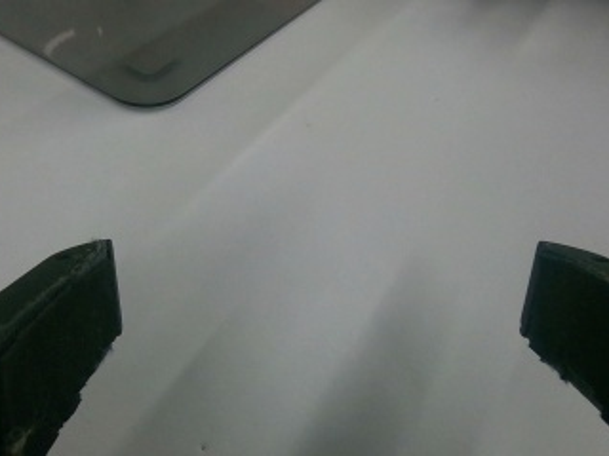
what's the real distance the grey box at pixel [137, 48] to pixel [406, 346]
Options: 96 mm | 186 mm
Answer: 186 mm
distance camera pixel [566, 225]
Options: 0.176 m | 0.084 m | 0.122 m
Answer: 0.176 m
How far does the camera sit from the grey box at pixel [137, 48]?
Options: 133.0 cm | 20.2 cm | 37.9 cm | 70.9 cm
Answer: 20.2 cm
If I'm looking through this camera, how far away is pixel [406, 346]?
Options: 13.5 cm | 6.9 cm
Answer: 13.5 cm
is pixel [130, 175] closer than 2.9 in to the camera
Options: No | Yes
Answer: No
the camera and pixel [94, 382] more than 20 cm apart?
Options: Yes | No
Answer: No
